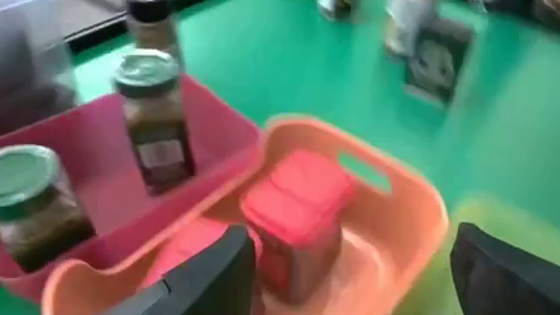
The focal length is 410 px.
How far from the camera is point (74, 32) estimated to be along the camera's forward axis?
516 mm

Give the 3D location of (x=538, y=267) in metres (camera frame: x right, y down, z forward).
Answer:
(0.049, 0.021, 0.073)

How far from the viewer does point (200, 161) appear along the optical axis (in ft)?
1.245

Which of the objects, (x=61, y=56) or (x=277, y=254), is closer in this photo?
(x=277, y=254)

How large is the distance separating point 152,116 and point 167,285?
0.245m

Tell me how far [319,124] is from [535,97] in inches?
12.86

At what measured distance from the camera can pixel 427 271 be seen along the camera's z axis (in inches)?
11.90

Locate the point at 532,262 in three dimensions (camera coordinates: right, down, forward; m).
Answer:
(0.049, 0.020, 0.075)

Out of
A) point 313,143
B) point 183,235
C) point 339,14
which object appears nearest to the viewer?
point 183,235

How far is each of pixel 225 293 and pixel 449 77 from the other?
42.3 cm

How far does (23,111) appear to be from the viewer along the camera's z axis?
34.2 centimetres

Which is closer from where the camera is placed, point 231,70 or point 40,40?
point 40,40

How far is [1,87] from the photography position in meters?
0.320

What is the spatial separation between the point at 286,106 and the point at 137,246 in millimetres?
231

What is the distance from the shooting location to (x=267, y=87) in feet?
1.540

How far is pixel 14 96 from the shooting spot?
1.082ft

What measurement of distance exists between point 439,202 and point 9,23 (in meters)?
0.311

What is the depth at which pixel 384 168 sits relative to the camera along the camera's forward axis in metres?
0.282

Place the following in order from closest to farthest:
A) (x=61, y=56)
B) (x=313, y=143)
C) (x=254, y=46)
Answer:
(x=313, y=143), (x=61, y=56), (x=254, y=46)

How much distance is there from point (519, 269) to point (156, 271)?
0.585 ft

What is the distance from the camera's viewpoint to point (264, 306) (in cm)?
27.6

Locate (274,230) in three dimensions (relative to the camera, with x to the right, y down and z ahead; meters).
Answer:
(-0.002, 0.041, 0.232)
